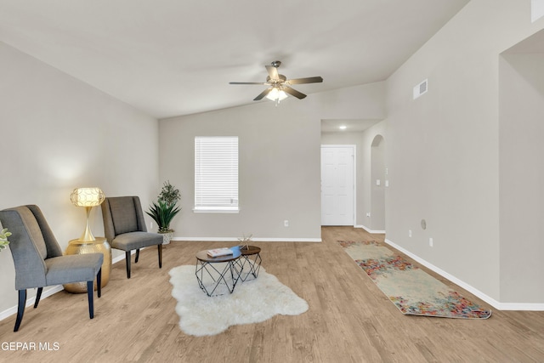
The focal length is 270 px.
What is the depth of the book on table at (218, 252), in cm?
306.1
